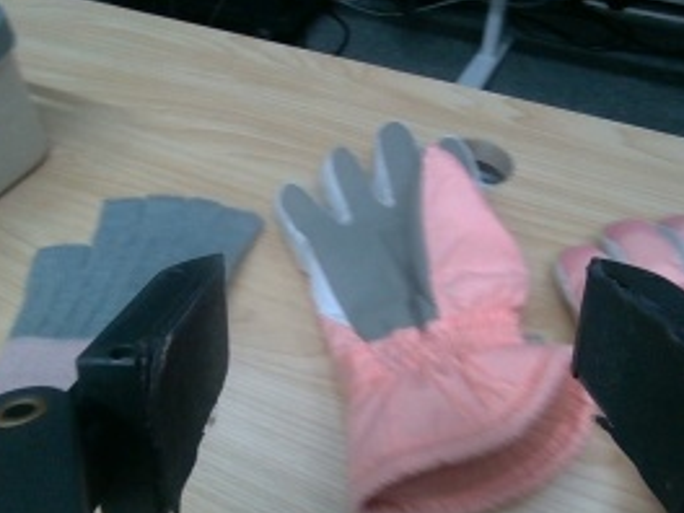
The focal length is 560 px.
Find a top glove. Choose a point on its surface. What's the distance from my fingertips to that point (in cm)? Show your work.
Where the fingertips would meet: pixel (390, 312), depth ~ 11.2 cm
Top glove: pixel (467, 402), depth ~ 19.6 cm
Ahead = object depth - fingertip depth = 19.6 - 11.2 = 8.4 cm
Right of the fingertips ~ 3.4 cm
Down from the fingertips ~ 3.8 cm
Total distance = sqrt(ahead**2 + right**2 + down**2) = sqrt(8.4**2 + 3.4**2 + 3.8**2) = 9.8 cm
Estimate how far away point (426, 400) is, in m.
0.20
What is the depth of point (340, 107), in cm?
40.0
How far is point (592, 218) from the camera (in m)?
0.33
